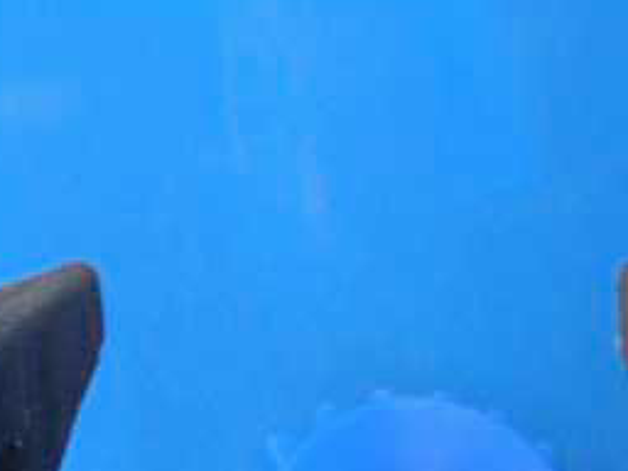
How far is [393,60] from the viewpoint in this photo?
0.331 m

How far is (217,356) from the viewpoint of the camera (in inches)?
11.58

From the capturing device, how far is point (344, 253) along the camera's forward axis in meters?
0.306

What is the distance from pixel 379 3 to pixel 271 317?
0.259 ft

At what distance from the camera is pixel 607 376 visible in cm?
29.4

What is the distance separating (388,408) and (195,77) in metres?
0.107

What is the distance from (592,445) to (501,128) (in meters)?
0.071

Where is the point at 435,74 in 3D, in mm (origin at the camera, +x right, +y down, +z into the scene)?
(25, -33, 329)

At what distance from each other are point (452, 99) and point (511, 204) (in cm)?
2.7

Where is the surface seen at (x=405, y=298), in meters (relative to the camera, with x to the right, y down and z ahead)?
(0.017, 0.012, 0.302)

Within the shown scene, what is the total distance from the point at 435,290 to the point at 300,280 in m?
0.026

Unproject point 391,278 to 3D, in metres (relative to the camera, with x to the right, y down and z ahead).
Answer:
(0.015, 0.008, 0.304)

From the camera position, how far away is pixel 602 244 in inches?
12.17

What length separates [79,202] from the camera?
0.310 meters

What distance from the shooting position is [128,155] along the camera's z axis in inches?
12.47

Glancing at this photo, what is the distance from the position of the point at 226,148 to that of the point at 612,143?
0.078 meters

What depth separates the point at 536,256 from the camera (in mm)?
307

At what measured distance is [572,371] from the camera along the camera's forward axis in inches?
11.59
